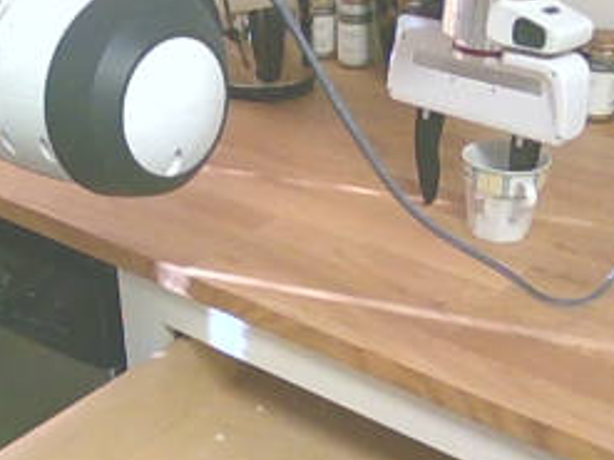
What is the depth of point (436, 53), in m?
0.901
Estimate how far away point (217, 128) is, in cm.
50.4
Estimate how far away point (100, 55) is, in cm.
44.7
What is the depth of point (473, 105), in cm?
88.7
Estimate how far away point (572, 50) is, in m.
0.826
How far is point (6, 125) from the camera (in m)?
0.492
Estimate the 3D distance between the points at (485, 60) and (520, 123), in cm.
6.4
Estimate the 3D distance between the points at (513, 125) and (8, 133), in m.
0.518
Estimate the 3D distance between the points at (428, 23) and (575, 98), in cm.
16.7
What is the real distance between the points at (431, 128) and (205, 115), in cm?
50.3
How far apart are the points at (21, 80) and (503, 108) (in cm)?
52.1
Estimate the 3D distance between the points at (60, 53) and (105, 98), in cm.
3.2
